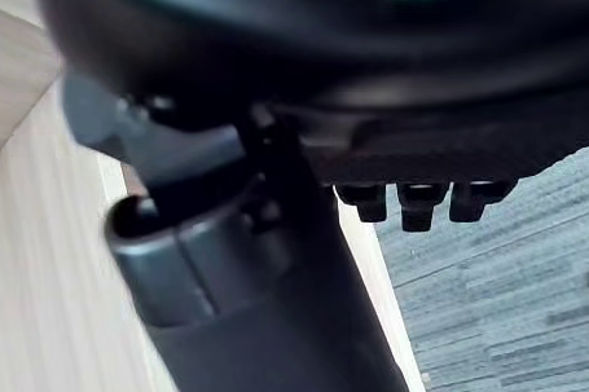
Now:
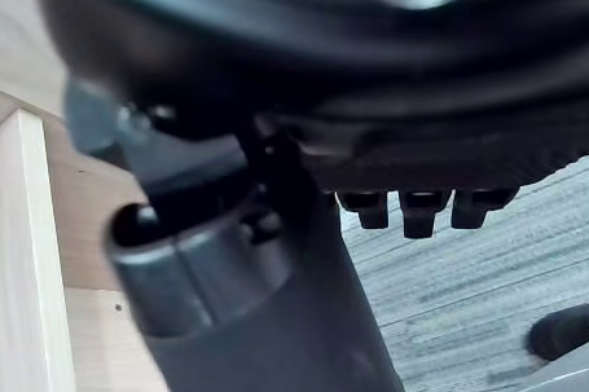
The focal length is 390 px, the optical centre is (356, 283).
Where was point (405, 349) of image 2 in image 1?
[458, 295]
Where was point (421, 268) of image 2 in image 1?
hidden
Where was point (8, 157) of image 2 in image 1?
hidden
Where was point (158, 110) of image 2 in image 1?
on the gripper
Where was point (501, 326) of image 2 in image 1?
[563, 264]
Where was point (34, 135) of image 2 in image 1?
hidden
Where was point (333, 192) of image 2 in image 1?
on the gripper
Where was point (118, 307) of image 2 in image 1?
hidden
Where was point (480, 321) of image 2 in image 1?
[539, 260]
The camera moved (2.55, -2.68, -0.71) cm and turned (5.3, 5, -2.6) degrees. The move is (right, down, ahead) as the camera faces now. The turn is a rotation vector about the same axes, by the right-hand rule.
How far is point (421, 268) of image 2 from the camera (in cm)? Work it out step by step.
In image 1: hidden, so can't triangulate
Depth by eye ≈ 64.2 cm
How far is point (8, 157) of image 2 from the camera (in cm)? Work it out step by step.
In image 1: hidden, so can't triangulate
Depth by eye ≈ 30.2 cm
